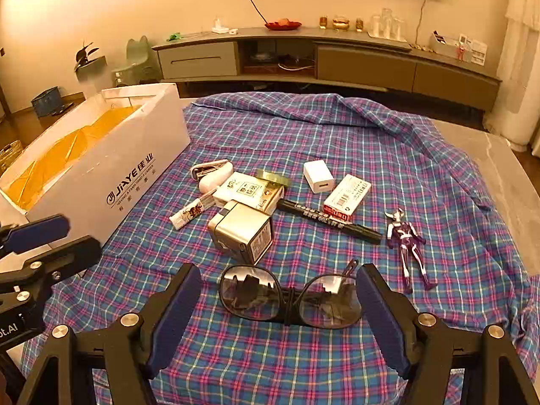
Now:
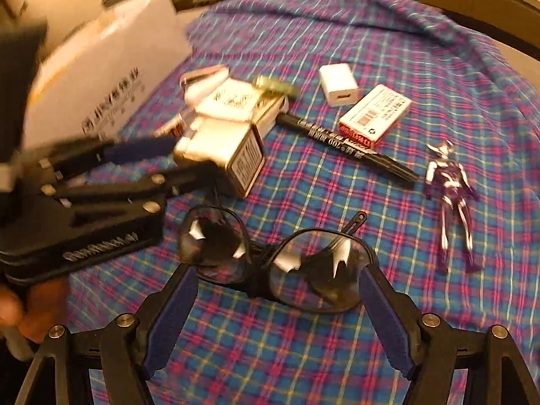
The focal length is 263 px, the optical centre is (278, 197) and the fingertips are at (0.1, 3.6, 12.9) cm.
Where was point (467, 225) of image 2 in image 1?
[420, 260]
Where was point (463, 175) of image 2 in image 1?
[412, 230]
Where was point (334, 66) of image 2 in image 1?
[315, 162]
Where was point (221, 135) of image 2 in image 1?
[244, 216]
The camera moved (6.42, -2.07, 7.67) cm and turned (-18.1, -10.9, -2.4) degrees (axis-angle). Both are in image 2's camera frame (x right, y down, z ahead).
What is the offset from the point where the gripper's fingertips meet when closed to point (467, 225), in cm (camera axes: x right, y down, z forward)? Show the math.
In image 1: (420, 260)
Lens distortion: too large to triangulate
Estimated depth ≈ 15.6 cm
Right of the camera ≈ 14.0 cm
Down from the camera ≈ 2.0 cm
From the fingertips = (right, down, depth) - fingertips = (14.0, 2.0, 15.6) - (0.1, 3.6, 12.9) = (13.9, -1.6, 2.7) cm
Between the fingers? no
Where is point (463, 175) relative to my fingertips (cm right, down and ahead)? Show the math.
In image 1: (412, 230)
Lens distortion: too large to triangulate
Estimated depth ≈ 17.5 cm
Right of the camera ≈ 15.2 cm
Down from the camera ≈ -1.8 cm
From the fingertips = (right, down, depth) - fingertips = (15.2, -1.8, 17.5) - (0.1, 3.6, 12.9) = (15.1, -5.4, 4.6) cm
Between the fingers? no
